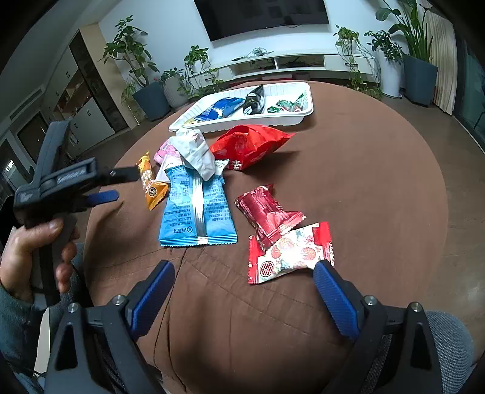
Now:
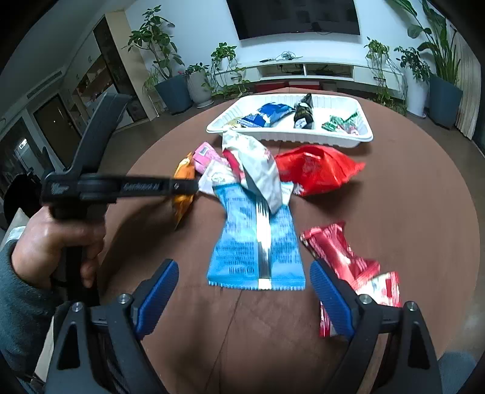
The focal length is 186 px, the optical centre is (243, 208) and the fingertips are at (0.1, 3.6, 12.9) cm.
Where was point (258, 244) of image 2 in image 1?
[194, 207]
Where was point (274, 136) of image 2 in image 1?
[225, 126]
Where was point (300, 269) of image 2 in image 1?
[230, 226]
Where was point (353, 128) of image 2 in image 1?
[296, 108]
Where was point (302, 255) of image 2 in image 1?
[233, 214]
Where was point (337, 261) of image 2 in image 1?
[259, 213]
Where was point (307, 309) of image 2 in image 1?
[238, 260]
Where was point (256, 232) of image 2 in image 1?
[191, 197]
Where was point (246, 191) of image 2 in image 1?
[187, 169]
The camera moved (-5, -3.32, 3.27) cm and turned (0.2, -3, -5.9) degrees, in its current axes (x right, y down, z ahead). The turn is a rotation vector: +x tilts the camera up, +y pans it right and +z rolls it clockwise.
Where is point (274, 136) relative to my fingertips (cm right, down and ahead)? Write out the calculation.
Same point in image 1: (225, 126)
Lens distortion: too large to triangulate
Depth ≈ 26.6 cm
Right of the camera ≈ 4.8 cm
Down from the camera ≈ -11.0 cm
Offset = (right, down, depth) - fingertips = (4.8, -11.0, 26.6) - (0.1, 3.6, 12.9) = (4.7, -14.6, 13.7) cm
Is that point where the fingertips would close? no
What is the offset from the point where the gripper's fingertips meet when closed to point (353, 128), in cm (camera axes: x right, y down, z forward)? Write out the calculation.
Same point in image 1: (296, 108)
Lens distortion: too large to triangulate
Depth ≈ 22.8 cm
Right of the camera ≈ 16.8 cm
Down from the camera ≈ -12.2 cm
Offset = (right, down, depth) - fingertips = (16.8, -12.2, 22.8) - (0.1, 3.6, 12.9) = (16.7, -15.8, 9.9) cm
Is that point where the fingertips would close? no
